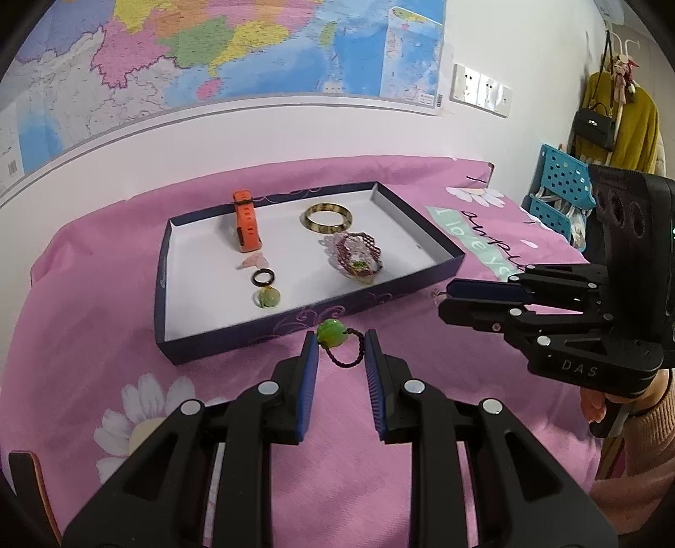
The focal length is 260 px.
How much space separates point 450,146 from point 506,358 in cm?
49.1

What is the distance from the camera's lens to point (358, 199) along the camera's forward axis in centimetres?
37.4

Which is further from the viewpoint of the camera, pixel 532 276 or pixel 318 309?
pixel 318 309

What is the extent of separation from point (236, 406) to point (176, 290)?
0.661 ft

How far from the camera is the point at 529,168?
0.706 metres

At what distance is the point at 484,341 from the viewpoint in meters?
0.209

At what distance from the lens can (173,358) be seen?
161 millimetres

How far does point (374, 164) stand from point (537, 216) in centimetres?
79.3

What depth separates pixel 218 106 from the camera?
0.280 metres

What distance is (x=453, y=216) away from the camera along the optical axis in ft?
1.195

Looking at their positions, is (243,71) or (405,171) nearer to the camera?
(243,71)

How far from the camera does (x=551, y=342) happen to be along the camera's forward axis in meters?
0.089

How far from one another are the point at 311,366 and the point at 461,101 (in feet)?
1.967

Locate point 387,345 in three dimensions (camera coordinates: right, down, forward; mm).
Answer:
(39, 59, 204)

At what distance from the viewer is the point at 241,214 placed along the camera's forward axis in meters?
0.236

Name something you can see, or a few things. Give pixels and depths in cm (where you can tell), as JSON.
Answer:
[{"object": "tray", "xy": [439, 270], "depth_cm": 24.5}, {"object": "green bead", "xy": [333, 335], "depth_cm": 12.3}, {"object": "pink cloth", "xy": [85, 329]}]

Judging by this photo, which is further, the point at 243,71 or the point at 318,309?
the point at 243,71

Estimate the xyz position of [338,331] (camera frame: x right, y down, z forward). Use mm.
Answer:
(-1, 29, 124)
